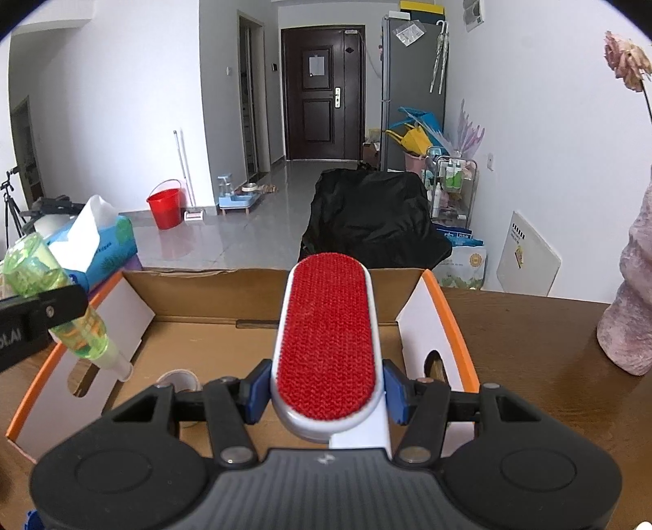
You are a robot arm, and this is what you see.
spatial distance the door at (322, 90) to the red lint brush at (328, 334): 451 cm
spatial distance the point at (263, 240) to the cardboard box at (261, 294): 196 cm
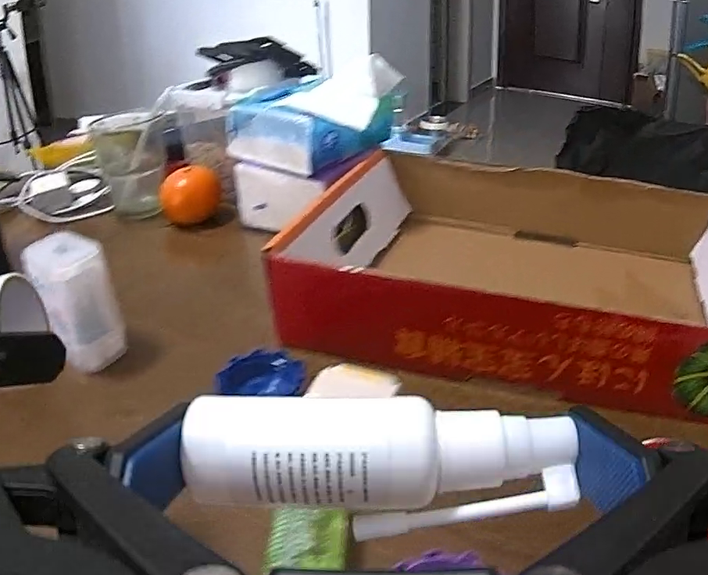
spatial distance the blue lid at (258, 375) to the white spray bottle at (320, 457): 24 cm
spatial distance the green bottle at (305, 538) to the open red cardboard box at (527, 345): 17 cm
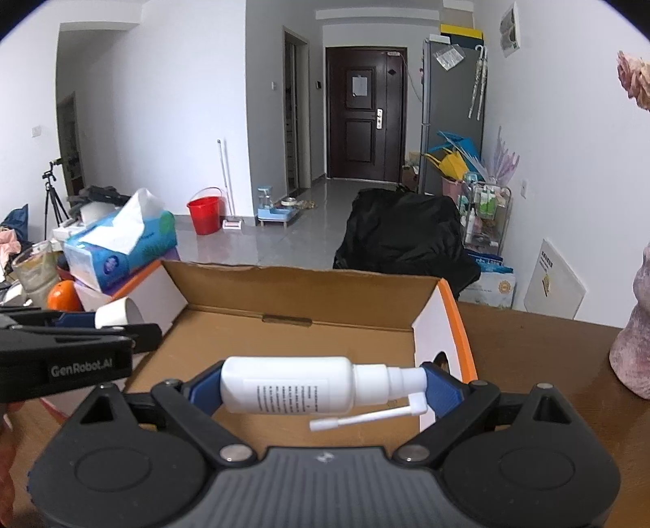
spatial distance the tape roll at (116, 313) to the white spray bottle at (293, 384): 14 cm
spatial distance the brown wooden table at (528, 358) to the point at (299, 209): 281 cm
